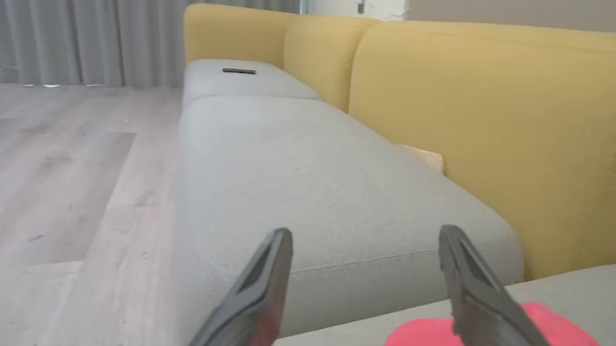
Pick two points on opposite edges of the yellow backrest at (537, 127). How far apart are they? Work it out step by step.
Physical size ≈ 48.4 cm
Endpoints: (526, 271), (545, 28)
Size in pixels = sqrt((545 - 526)^2 + (271 - 28)^2) = 244 px
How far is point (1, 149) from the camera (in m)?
1.563
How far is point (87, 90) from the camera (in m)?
2.730
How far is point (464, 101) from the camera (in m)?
0.868
